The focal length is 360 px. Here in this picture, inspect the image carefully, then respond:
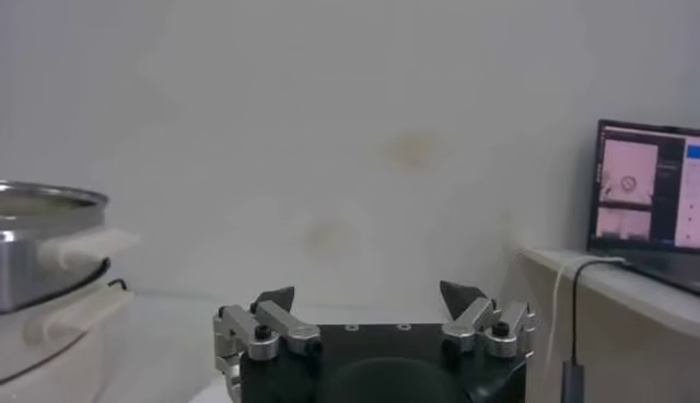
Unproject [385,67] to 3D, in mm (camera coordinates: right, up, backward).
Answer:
(62, 266, -682)

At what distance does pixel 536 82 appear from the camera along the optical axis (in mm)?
716

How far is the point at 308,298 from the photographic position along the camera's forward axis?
2.340 ft

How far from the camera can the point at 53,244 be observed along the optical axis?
29.5 cm

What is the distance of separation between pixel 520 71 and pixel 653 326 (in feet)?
1.698

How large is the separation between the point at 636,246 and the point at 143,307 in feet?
3.108

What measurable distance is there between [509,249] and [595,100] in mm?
353

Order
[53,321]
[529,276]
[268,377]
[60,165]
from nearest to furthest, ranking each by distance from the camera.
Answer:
[268,377] < [53,321] < [60,165] < [529,276]

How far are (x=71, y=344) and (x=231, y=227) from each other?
14.27 inches

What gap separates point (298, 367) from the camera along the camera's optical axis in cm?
14.0

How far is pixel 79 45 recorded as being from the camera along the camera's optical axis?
2.130ft

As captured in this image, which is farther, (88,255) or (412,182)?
(412,182)

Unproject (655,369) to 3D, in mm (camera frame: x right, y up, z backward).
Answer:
(530, -282, -624)

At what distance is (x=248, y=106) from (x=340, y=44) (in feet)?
0.682

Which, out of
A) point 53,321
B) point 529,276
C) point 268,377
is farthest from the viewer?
point 529,276

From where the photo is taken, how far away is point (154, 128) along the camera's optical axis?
671 mm

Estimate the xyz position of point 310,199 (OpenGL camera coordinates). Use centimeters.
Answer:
(-8.2, 1.6, -69.6)

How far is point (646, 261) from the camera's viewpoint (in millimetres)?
638

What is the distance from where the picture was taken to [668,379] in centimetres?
61.9

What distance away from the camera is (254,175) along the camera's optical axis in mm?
683

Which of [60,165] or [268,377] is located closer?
[268,377]

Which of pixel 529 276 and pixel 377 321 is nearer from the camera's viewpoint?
pixel 377 321

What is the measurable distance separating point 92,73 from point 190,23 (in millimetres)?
202
